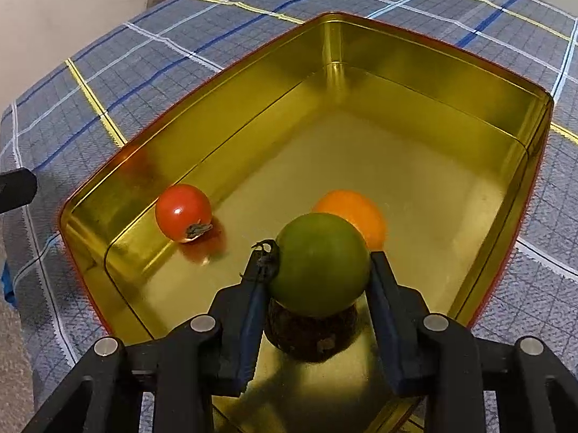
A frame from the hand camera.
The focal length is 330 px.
Question: Would getting the green tomato seen at (x=322, y=275) to the small red tomato seen at (x=182, y=210) involve moving it closer to the camera or farther from the camera?
Answer: farther

Question: Answer right or left: where is the green tomato seen at (x=322, y=275) relative to the small red tomato seen at (x=182, y=210) in the photo?
Answer: right

Question: From this view, does the green tomato seen at (x=322, y=275) appear narrower than 68 mm?
Answer: Yes

Question: Take the green tomato seen at (x=322, y=275) as the reference point: in the frame, is the small red tomato seen at (x=182, y=210) up or down from it?
Answer: up

